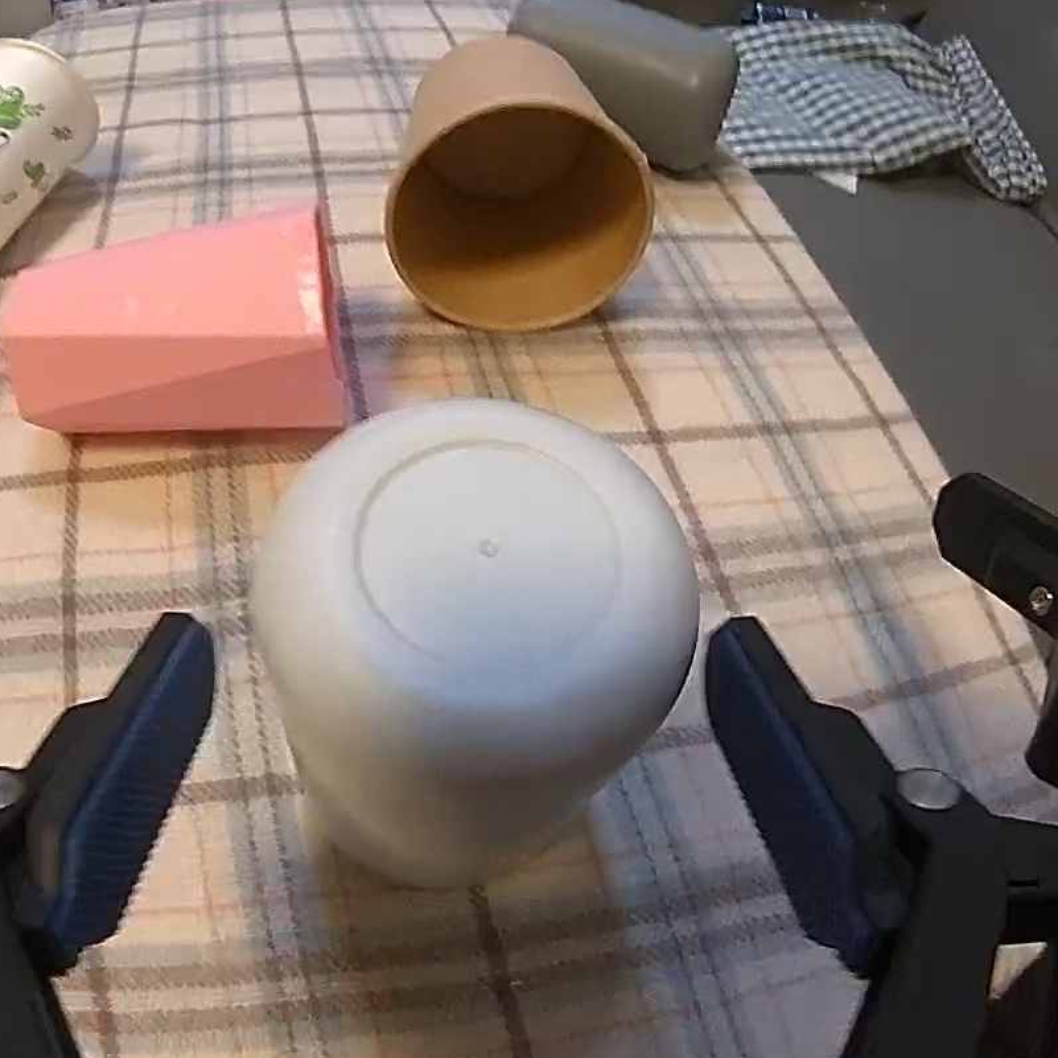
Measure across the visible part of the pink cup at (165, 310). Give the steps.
True span ≈ 5.9 cm
Opposite edges: (149, 236), (194, 434)
Span in the image = √((194 − 149)² + (434 − 236)²) = 203 px
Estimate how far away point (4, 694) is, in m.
0.19
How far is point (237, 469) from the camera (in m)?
0.24
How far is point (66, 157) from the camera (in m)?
0.30
